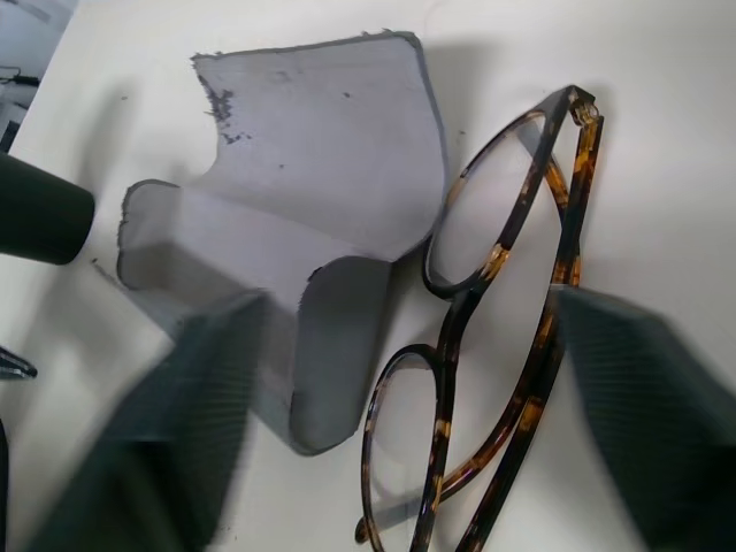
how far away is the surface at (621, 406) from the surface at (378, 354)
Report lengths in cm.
8.5 cm
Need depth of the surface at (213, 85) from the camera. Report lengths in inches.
9.1 in
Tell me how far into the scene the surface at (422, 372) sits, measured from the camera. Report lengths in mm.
139 mm
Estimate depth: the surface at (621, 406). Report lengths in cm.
7.5 cm
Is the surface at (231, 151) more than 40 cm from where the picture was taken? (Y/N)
N
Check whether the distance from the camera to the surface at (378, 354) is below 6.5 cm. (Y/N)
N
